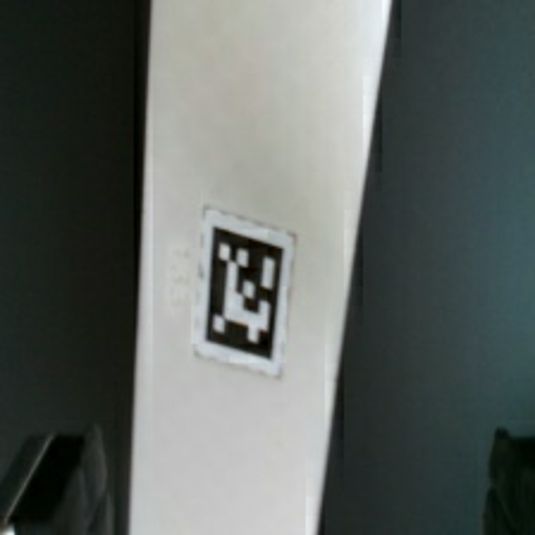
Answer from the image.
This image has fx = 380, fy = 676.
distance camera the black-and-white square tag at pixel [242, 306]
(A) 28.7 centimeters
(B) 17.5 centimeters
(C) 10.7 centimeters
C
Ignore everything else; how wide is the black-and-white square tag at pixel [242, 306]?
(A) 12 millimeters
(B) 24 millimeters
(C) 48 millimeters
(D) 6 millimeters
B
